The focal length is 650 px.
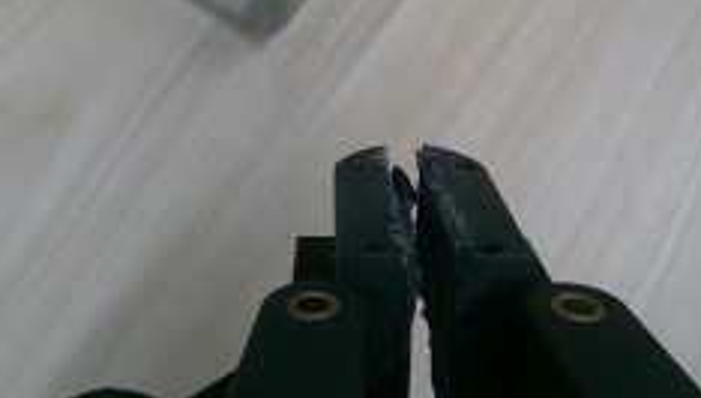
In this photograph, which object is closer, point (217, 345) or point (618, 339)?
point (618, 339)

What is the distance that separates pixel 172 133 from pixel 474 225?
0.11 meters

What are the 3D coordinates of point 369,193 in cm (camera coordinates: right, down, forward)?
(0.3, -0.1, 9.2)

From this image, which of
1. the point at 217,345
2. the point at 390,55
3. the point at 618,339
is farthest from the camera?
the point at 390,55

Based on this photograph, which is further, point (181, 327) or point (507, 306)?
point (181, 327)

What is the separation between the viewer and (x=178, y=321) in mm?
165

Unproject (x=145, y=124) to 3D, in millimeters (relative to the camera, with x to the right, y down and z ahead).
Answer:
(-56, -20, 175)

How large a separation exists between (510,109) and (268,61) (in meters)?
0.07

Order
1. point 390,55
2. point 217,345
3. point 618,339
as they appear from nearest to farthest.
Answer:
point 618,339 < point 217,345 < point 390,55

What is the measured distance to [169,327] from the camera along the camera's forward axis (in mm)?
165

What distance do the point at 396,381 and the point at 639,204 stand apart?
128 mm

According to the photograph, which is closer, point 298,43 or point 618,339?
point 618,339

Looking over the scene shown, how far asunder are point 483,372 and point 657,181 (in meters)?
0.13

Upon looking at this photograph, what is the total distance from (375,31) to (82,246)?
0.10m

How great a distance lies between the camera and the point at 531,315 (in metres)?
0.07

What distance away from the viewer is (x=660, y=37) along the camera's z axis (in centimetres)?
19.4

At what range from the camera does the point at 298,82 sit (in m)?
0.18

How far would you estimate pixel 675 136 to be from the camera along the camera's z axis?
7.40 inches

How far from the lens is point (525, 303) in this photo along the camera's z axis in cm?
7.4

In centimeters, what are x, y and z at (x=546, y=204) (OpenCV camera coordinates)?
(5.4, 0.1, 18.0)

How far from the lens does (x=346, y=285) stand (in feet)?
0.26

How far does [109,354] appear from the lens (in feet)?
0.53

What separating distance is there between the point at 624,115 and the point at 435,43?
0.193ft
